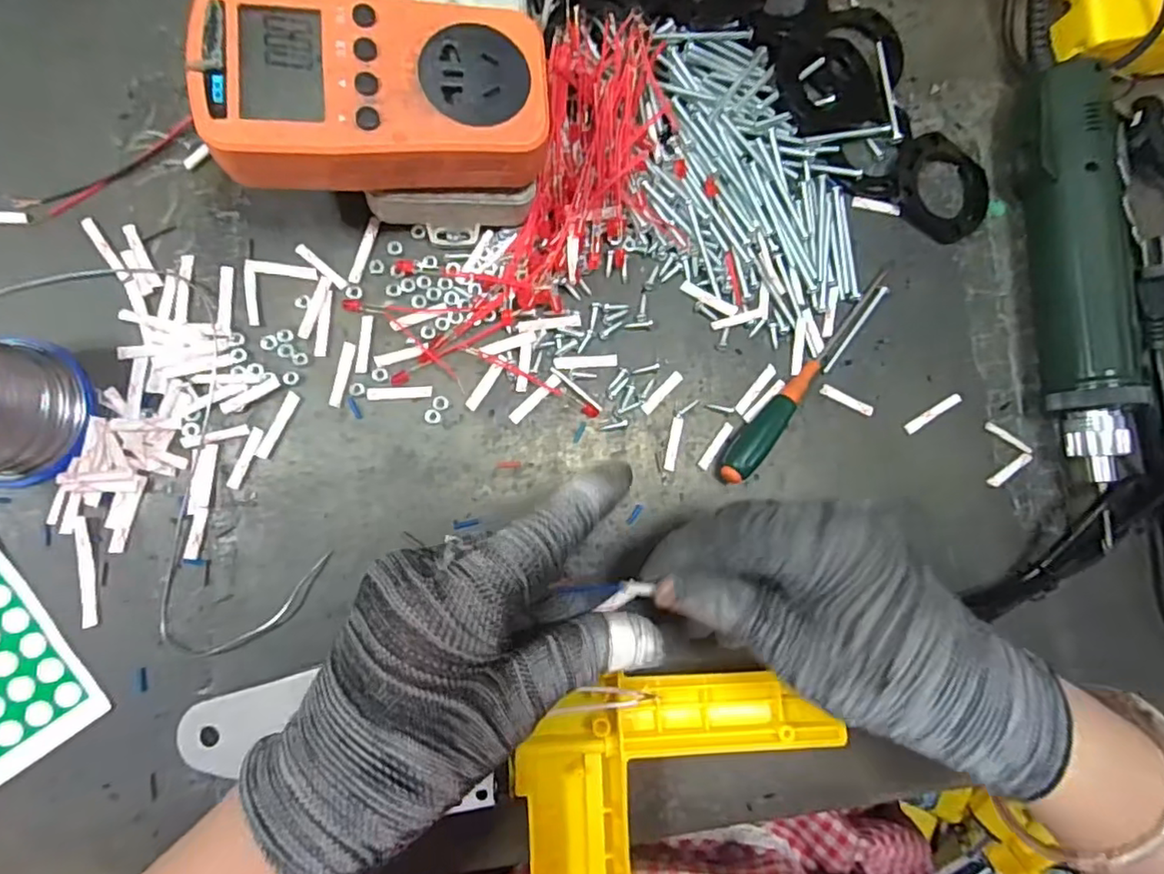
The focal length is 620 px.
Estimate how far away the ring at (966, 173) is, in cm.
33.7
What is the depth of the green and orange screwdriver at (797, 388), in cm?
31.5
